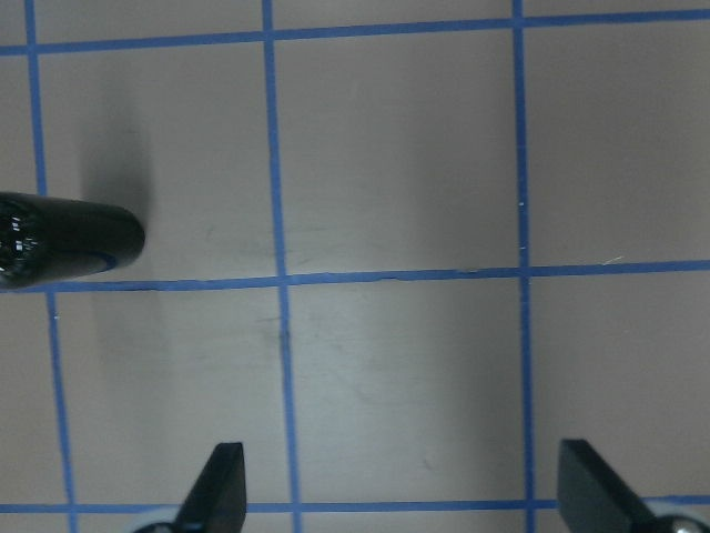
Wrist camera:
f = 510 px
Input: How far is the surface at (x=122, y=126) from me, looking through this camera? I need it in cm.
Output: Around 51.4 centimetres.
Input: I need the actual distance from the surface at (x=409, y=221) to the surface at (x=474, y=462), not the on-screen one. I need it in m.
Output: Around 0.253 metres.
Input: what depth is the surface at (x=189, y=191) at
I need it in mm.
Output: Around 516 millimetres.
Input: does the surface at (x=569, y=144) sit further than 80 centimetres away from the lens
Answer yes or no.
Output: No.
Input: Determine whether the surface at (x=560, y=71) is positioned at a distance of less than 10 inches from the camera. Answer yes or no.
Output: No.
